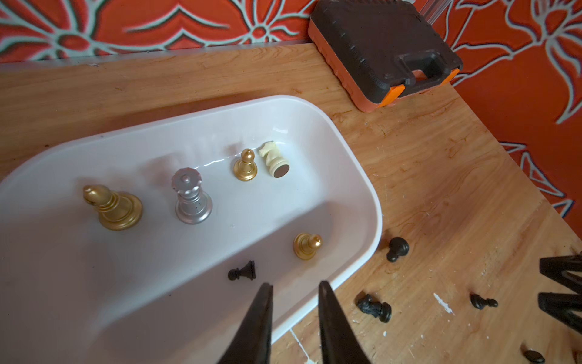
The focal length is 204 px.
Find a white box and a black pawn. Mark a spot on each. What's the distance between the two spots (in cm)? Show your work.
White box: at (376, 201), depth ≈ 18.8 cm
Black pawn: at (241, 272), depth ≈ 18.1 cm
Difference in the image plane ≈ 13.5 cm
Depth difference = 18.8 − 18.1 = 0.7 cm
Distance = √(difference in the image plane² + depth difference²) = √(13.5² + 0.7²) = 13.5 cm
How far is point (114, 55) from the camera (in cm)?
25.3
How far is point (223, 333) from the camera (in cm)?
16.5
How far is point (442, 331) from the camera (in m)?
0.23
